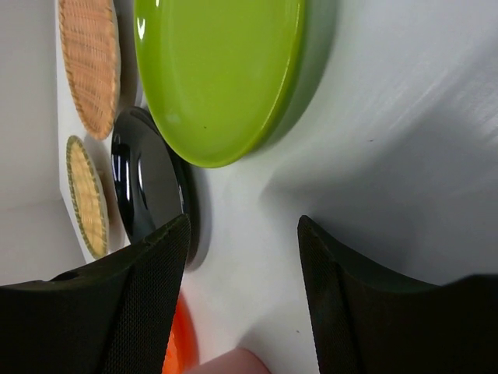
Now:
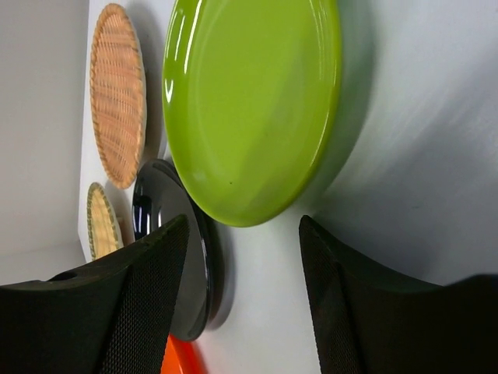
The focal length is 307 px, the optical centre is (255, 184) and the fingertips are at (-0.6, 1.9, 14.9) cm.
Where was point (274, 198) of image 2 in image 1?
[243, 141]
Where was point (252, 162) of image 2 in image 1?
[224, 106]
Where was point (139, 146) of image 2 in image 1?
[114, 94]
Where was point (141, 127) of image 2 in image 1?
[115, 73]
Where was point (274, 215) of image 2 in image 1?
[244, 155]
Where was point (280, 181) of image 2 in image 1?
[249, 123]
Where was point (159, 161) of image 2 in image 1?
[135, 109]
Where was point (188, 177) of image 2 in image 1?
[162, 120]
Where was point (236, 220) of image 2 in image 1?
[210, 162]
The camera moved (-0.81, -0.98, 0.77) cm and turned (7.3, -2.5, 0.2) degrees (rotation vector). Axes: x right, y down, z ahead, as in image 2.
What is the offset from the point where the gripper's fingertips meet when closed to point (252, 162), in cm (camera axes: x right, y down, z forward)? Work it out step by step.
In image 1: (224, 106)
Lens distortion: small
Without the rotation = (224, 106) rotated by (-7.3, 2.5, -0.2) degrees = (238, 147)
Disparity in y = 147 − 162 = -15 px
Pixels from centre = 147 − 184 = -37 px
Depth = (focal length × move down − pixels from centre × move ahead) / disparity = (307 × (-0.98) − (-37) × 0.77) / (-15) = (-300.86 − (-28.49)) / (-15) = -272.37 / (-15) = 18.2 cm
Right of the camera = (x − centre x) × depth / focal length = (252 − 255) × 18.2 / 307 = -0.2 cm
Down from the camera = (y − centre y) × depth / focal length = (162 − 184) × 18.2 / 307 = -1.3 cm
Offset = (right, down, depth) − fingertips = (-0.2, -1.3, 18.2) − (-0.6, 1.9, 14.9) = (0.4, -3.2, 3.3) cm
Would closing now pinch that exact spot? no
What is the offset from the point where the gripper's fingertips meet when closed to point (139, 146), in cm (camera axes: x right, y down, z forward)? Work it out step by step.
In image 1: (114, 94)
Lens distortion: small
Without the rotation = (114, 94) rotated by (-7.3, 2.5, -0.2) degrees = (133, 137)
Disparity in y = 137 − 146 = -9 px, too small to triangulate
Depth by eye ≈ 25.6 cm
Right of the camera = (x − centre x) × depth / focal length = (139 − 255) × 25.6 / 307 = -9.7 cm
Down from the camera = (y − centre y) × depth / focal length = (146 − 184) × 25.6 / 307 = -3.2 cm
Offset = (right, down, depth) − fingertips = (-9.7, -3.2, 25.6) − (-0.6, 1.9, 14.9) = (-9.1, -5.1, 10.7) cm
Would closing now pinch that exact spot? no
